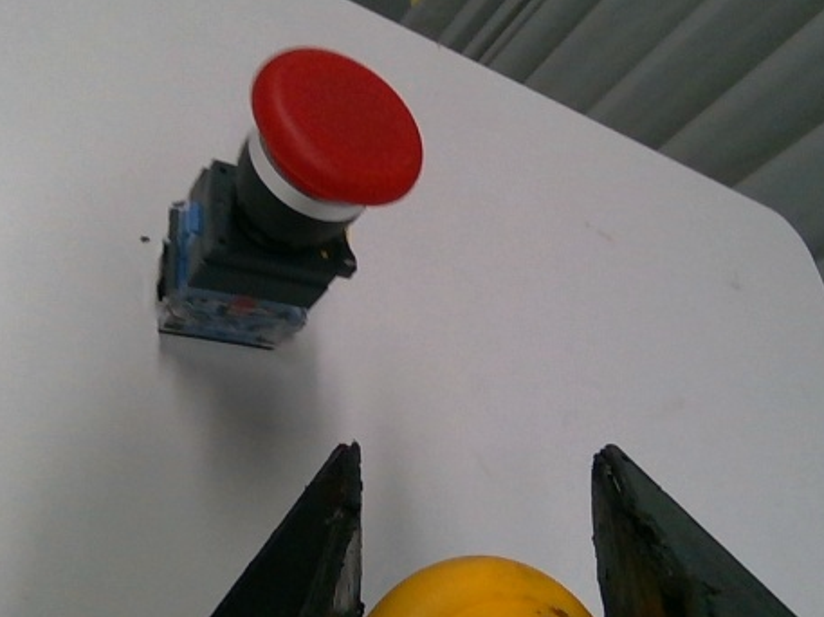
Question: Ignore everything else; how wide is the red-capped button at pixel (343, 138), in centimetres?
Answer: ~3.6 centimetres

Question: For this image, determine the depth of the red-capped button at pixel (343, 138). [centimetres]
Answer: ~13.9 centimetres

